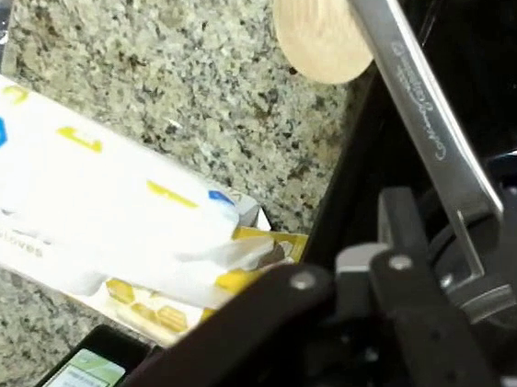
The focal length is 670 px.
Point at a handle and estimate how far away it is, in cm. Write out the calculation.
Location: (466, 191)
Opposite edges: (390, 94), (432, 74)
Apparent span = √((432 - 390)² + (94 - 74)²) = 47 px
Real span ≈ 2.1 cm
Depth = focal length × real span / apparent span = 670 × 2.1 / 47 = 29.9 cm
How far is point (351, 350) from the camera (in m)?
0.122
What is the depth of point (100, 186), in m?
0.484
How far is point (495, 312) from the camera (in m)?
0.318
